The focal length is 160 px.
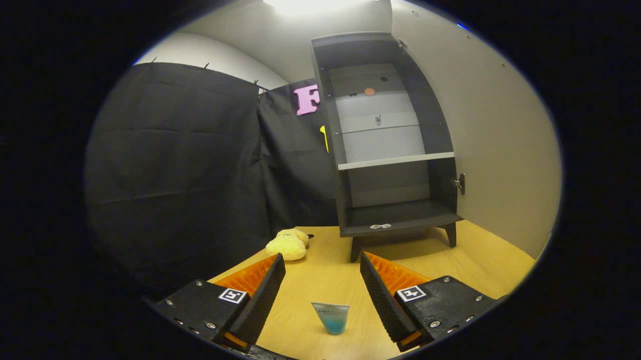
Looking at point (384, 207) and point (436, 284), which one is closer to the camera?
point (436, 284)

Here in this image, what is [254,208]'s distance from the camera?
0.938 meters

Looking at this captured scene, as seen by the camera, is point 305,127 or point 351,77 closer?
point 351,77

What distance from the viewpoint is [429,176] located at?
0.572 metres

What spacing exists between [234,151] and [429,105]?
108.4 cm

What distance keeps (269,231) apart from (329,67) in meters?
1.163

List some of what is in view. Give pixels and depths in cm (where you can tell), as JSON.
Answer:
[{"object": "yellow plush toy", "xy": [288, 245], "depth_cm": 47.7}, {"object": "dark cabinet", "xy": [390, 144], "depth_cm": 62.7}, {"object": "small tube", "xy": [330, 317]}]

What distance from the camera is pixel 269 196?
1.019m

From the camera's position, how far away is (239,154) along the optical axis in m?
0.970

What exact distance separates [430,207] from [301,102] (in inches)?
47.28

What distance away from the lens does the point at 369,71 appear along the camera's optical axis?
0.601m

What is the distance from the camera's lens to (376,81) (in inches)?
23.74

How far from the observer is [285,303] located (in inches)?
10.68

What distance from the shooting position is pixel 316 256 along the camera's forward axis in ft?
1.655

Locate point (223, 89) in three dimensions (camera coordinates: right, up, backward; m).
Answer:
(-0.768, 0.841, -0.844)

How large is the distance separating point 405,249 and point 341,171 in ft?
1.151

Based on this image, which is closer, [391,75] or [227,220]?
[391,75]

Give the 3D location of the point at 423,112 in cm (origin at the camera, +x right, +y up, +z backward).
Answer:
(38.3, 32.7, -48.6)
